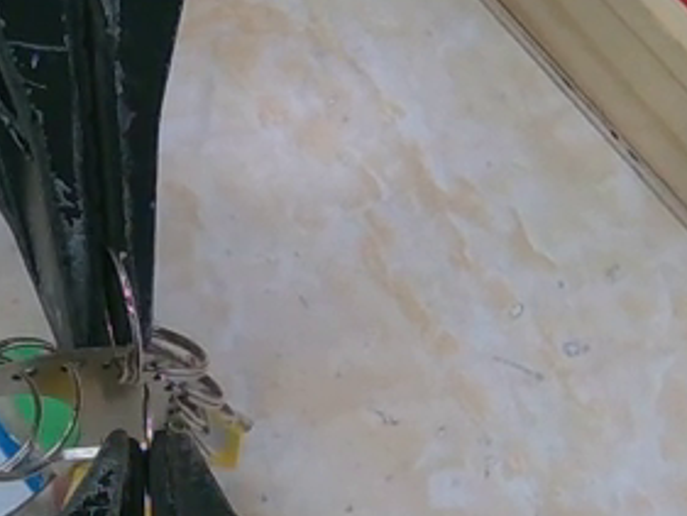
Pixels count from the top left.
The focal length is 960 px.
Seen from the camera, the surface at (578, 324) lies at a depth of 36.6 cm.
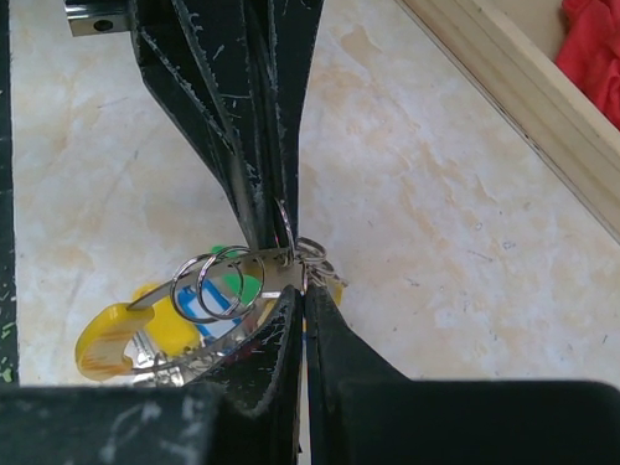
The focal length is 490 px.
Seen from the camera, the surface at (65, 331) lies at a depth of 26.4 cm.
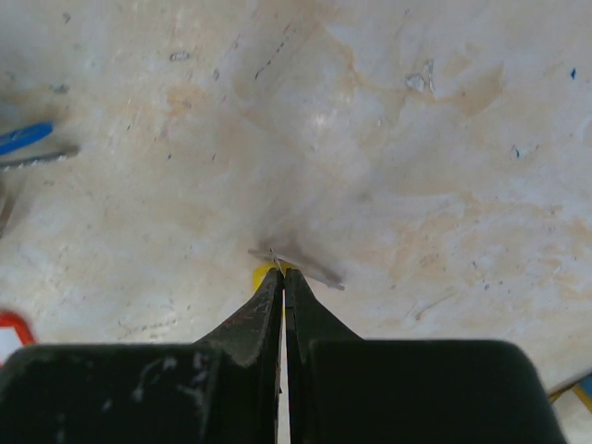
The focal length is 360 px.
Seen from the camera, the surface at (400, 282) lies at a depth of 18.8 cm.
